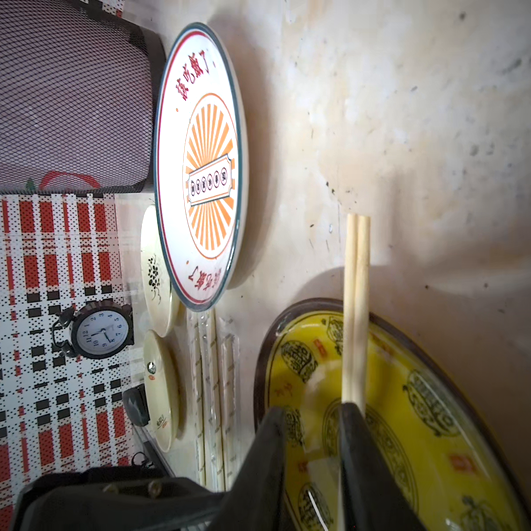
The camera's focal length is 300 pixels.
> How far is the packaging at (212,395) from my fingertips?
I estimate 0.228 m.
